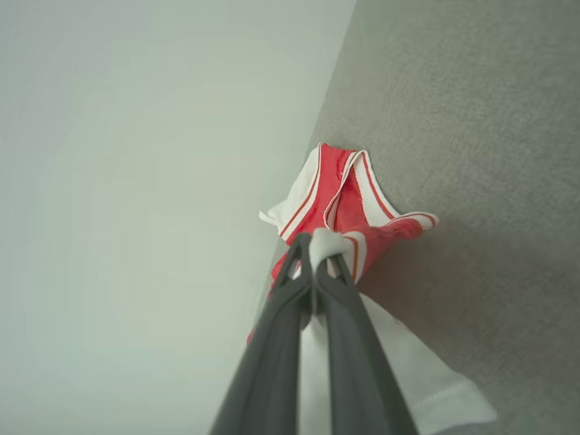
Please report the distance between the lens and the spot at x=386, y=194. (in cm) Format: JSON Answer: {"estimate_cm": 21.8}
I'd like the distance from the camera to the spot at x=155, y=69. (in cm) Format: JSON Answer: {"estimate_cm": 50.2}
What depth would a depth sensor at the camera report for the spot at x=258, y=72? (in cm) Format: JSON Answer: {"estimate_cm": 54.0}
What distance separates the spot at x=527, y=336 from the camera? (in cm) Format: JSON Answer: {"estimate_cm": 13.2}
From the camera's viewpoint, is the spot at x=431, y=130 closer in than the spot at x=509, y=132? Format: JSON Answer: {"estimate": false}
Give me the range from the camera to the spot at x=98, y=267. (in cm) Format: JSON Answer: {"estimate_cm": 66.7}
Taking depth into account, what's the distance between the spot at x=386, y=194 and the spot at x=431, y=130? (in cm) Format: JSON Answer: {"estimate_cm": 5.4}
